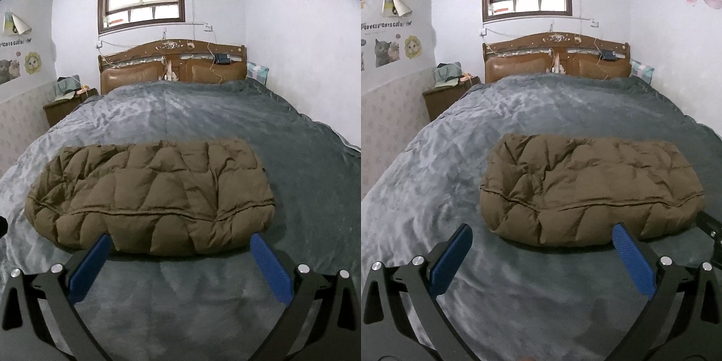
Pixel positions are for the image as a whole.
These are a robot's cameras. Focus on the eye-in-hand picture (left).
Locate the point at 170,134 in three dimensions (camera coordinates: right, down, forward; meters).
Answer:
(-0.038, -0.188, 0.686)

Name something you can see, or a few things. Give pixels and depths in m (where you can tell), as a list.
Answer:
- window (141, 14)
- grey blanket (318, 180): 0.422 m

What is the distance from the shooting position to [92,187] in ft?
1.015

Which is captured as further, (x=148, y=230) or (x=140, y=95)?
(x=140, y=95)

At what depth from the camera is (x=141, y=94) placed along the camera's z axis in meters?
1.365

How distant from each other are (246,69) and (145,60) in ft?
3.875

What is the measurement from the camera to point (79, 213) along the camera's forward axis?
0.256 meters

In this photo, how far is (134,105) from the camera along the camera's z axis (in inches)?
44.26

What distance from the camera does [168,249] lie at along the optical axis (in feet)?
0.824

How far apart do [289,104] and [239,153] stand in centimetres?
114.8

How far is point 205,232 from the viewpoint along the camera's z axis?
0.249m

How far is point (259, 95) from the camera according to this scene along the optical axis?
1.261 metres

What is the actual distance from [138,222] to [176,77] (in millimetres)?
1901

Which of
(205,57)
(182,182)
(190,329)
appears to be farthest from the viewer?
(205,57)

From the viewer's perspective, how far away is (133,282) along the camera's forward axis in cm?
24.1

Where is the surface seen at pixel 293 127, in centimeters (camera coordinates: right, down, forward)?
(60.3, -29.0, 74.7)

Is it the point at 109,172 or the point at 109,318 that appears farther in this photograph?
the point at 109,172

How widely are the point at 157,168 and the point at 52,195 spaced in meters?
0.240
